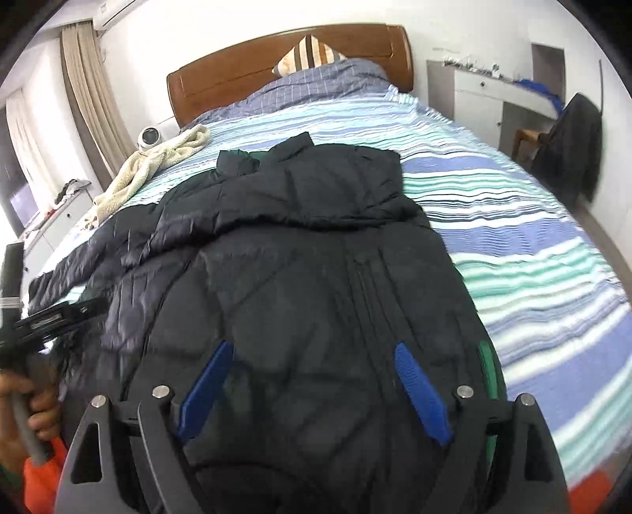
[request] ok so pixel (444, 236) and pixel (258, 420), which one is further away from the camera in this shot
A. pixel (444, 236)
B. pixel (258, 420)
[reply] A
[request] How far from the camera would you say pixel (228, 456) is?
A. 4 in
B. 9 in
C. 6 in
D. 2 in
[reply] A
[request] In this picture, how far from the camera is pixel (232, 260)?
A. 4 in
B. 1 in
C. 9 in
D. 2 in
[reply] C
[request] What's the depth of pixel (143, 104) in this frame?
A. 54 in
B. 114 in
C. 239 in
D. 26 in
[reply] A
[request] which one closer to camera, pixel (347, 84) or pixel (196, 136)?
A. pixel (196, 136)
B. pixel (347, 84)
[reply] A
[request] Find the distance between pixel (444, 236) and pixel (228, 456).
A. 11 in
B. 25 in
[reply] A
